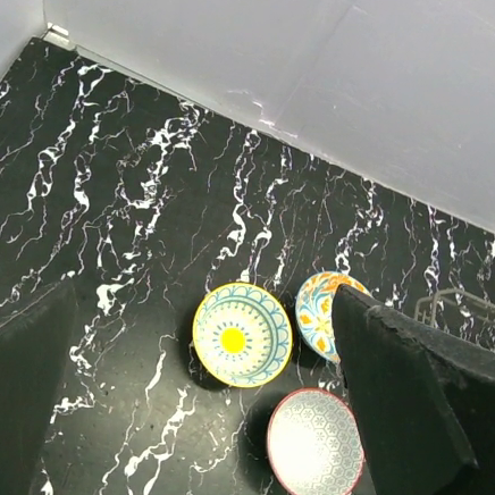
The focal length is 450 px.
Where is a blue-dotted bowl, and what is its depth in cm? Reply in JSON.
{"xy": [242, 329], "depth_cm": 56.7}
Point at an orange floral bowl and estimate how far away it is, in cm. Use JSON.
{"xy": [315, 295], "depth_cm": 60.7}
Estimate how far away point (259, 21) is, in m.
0.60
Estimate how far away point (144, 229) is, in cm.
60.1
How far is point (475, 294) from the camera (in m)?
0.71
